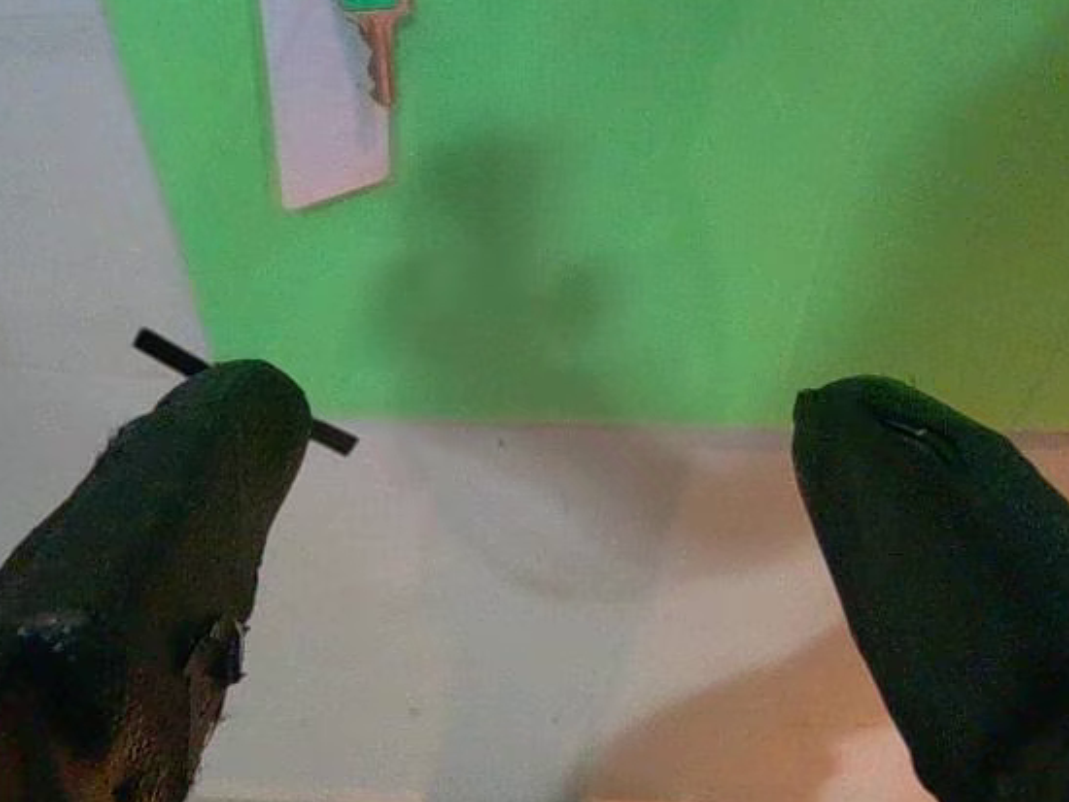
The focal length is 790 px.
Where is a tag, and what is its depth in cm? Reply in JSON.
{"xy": [333, 133], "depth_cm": 28.5}
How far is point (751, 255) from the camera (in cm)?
34.9
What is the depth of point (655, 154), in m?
0.320
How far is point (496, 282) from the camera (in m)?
0.364
